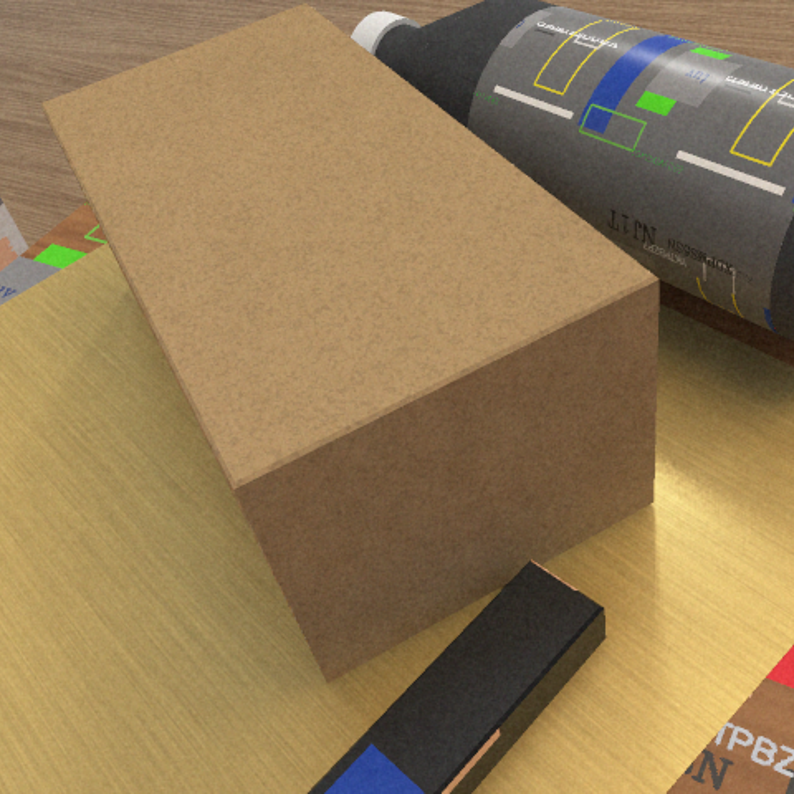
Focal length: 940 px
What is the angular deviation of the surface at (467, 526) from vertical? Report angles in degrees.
0

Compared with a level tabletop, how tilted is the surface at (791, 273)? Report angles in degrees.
79

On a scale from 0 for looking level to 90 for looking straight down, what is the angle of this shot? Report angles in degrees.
44

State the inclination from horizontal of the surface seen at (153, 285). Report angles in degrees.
0

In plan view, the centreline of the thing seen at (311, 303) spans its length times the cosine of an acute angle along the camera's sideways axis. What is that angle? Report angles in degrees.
63

